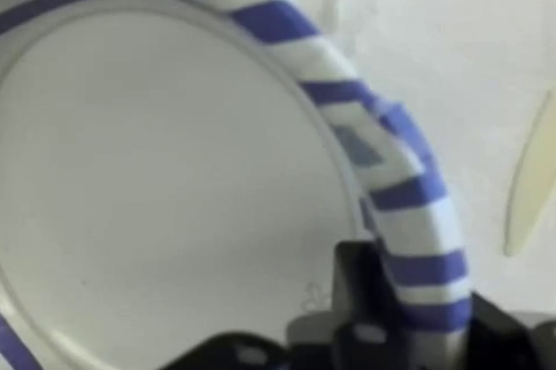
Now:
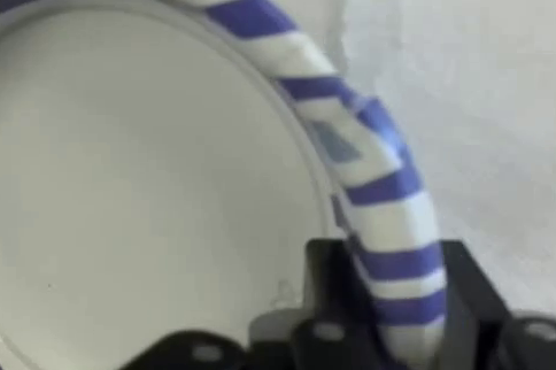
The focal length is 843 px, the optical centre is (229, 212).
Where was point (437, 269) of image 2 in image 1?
moved
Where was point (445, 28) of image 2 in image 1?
[407, 2]
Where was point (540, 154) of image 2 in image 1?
[459, 96]
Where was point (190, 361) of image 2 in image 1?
on the gripper
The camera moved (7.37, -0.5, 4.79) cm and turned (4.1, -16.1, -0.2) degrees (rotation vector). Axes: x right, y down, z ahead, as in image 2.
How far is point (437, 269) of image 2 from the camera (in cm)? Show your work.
In image 1: it moved, so can't triangulate
Depth by eye: about 13.9 cm
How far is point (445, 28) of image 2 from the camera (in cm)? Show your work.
In image 1: (407, 2)
Lens distortion: small
Without the rotation = (407, 2) rotated by (-4.1, 16.1, 0.2) degrees = (673, 48)
Shift in x = 673 - 445 = 228 px
Pixels from centre = 673 - 229 = 444 px
Depth = (focal length * move right - pixels from centre * move ahead) / shift = (843 * 7.37 - 444 * 4.79) / 228 = (6212.91 - 2126.76) / 228 = 4086.15 / 228 = 17.9 cm
